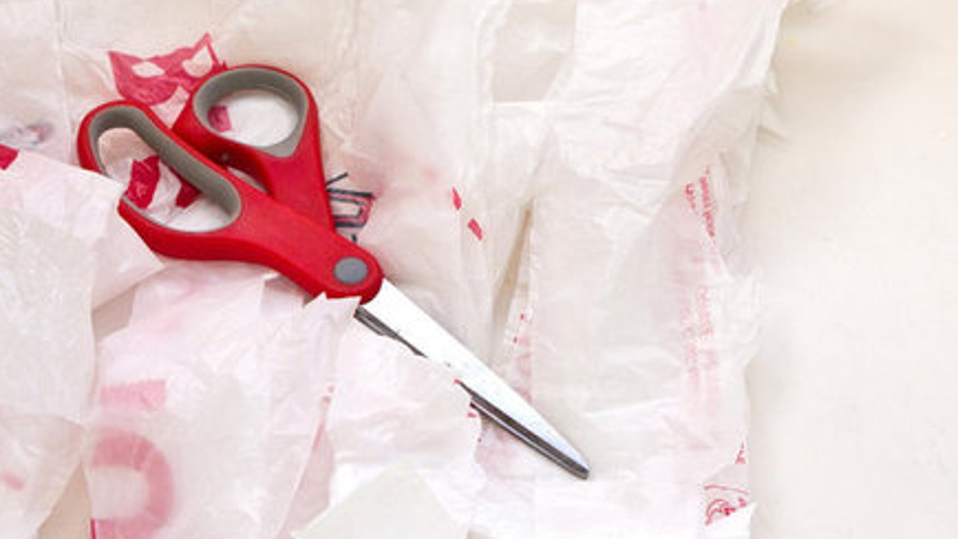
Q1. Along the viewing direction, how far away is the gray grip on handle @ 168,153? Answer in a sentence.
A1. Seen from the camera, the gray grip on handle @ 168,153 lies at a depth of 75 centimetres.

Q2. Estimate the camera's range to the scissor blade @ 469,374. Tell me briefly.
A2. The scissor blade @ 469,374 is at a depth of 71 centimetres.

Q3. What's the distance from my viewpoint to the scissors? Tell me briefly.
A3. The camera is separated from the scissors by 73 centimetres.

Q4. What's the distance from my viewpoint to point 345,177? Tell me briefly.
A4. The z-distance from the camera to point 345,177 is 77 centimetres.

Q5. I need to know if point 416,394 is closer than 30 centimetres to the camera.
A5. Nope

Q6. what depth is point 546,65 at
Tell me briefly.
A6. Point 546,65 appears at a camera distance of 77 centimetres.

